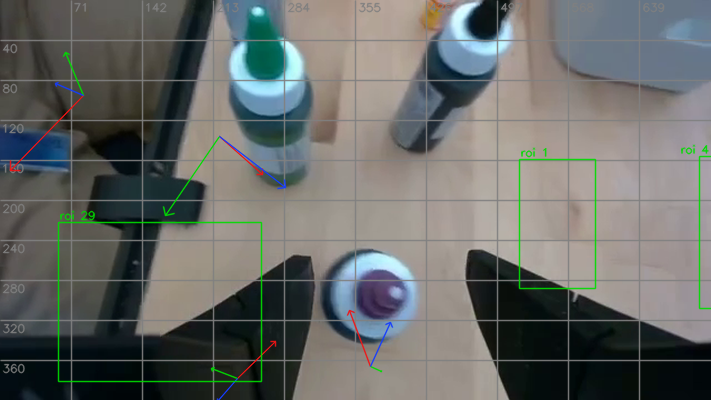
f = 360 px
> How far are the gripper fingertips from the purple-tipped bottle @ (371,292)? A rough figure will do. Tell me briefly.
I'd put it at 1 centimeter.
